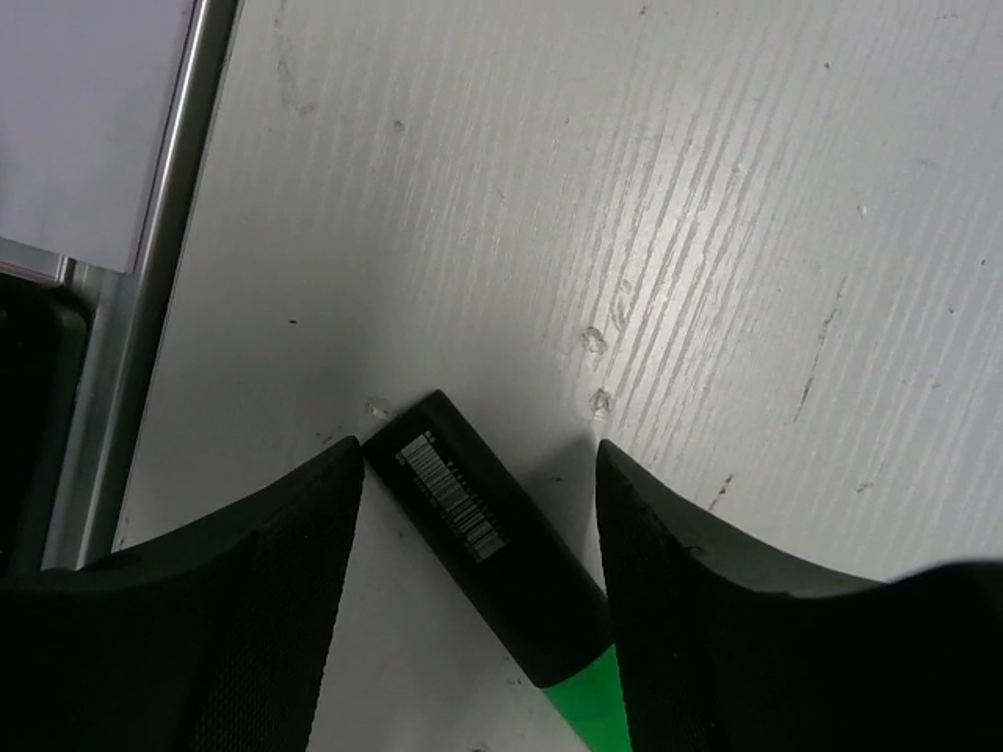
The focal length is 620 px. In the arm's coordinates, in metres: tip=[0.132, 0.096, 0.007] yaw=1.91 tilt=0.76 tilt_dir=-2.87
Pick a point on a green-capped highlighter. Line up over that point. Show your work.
Green-capped highlighter: at (475, 516)
Spot straight below the gripper: (475, 453)
Gap right in the image ≈ -0.001 m
Gap up in the image ≈ -0.011 m
Image right, in the arm's axes = (cos(yaw), sin(yaw)) = (cos(1.91), sin(1.91)) = (-0.333, 0.943)
Image up, in the arm's axes = (-sin(yaw), cos(yaw)) = (-0.943, -0.333)
Move = gap right × image right + gap up × image up = -0.001 × (-0.333, 0.943) + (-0.011) × (-0.943, -0.333) = (0.011, 0.003) m
New position = tip + move = (0.132, 0.096) + (0.011, 0.003) = (0.143, 0.099) m
Distance to move = √(0.011² + 0.003²) = 0.011 m
Lined up to begin with (within 0.02 m)? 0.011 < 0.02, so yes
